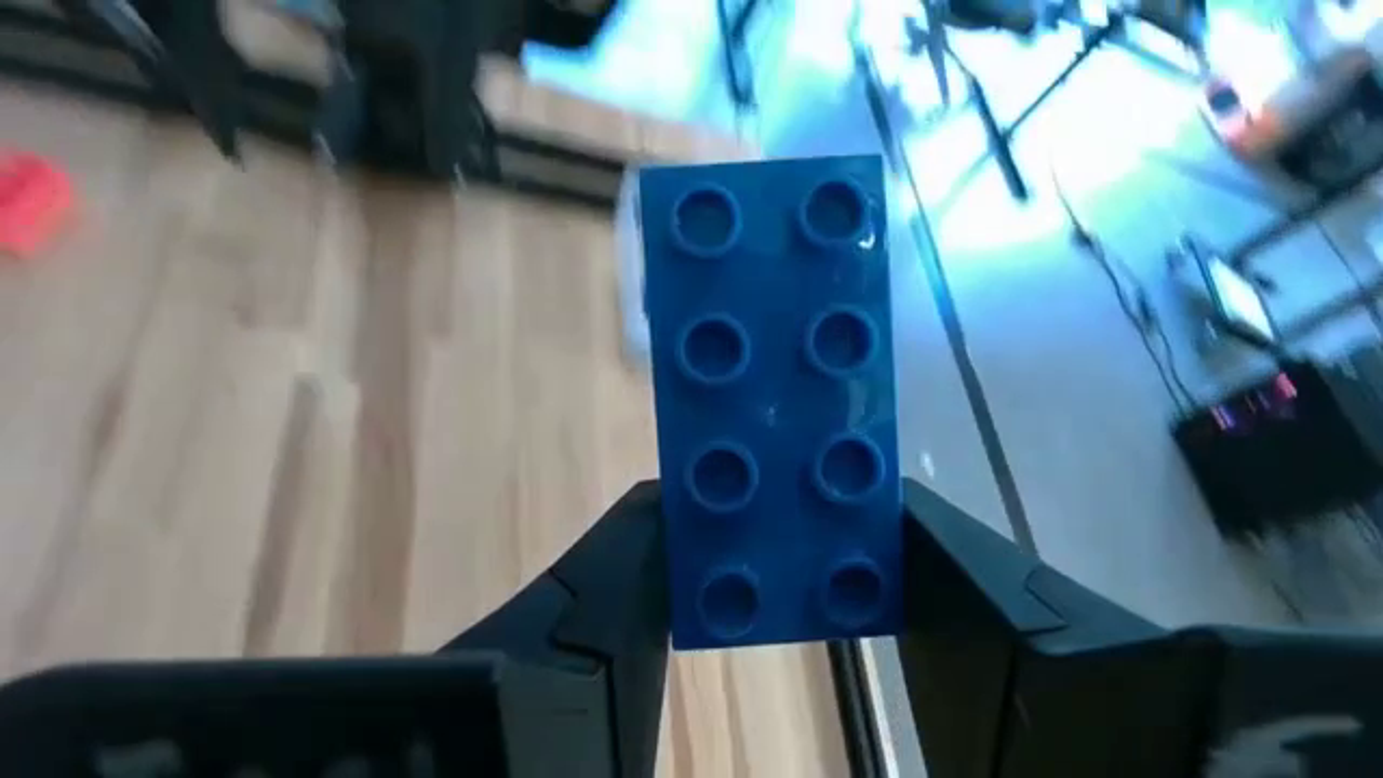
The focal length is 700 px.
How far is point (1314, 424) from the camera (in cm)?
237.6
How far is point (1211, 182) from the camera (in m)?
4.103
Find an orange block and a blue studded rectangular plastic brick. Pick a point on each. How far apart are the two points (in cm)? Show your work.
Orange block: pixel (35, 184), depth ~ 46.2 cm
Blue studded rectangular plastic brick: pixel (766, 230), depth ~ 9.1 cm
Offset in the image plane ~ 46.9 cm
Depth offset = 46.2 - 9.1 = 37.1 cm
Distance = sqrt(offset in the image plane**2 + depth offset**2) = sqrt(46.9**2 + 37.1**2) = 59.8 cm
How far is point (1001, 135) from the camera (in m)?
3.298
